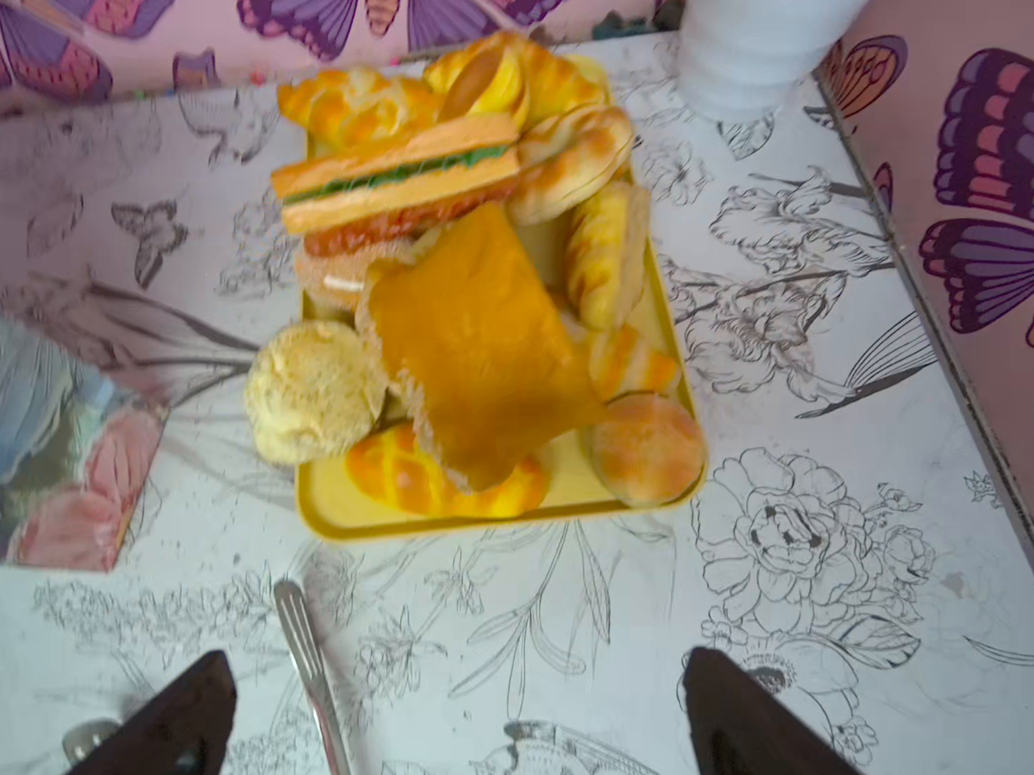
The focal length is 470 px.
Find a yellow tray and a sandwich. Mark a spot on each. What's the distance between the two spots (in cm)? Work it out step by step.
Yellow tray: at (340, 513), depth ≈ 31.2 cm
Sandwich: at (372, 193), depth ≈ 22.5 cm
Gap in the image plane ≈ 16.4 cm
Depth gap = 31.2 − 22.5 = 8.7 cm
Straight-line distance = √(gap in the image plane² + depth gap²) = √(16.4² + 8.7²) = 18.6 cm
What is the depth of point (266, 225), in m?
0.40
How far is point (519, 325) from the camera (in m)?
0.19
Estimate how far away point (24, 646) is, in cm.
30.6
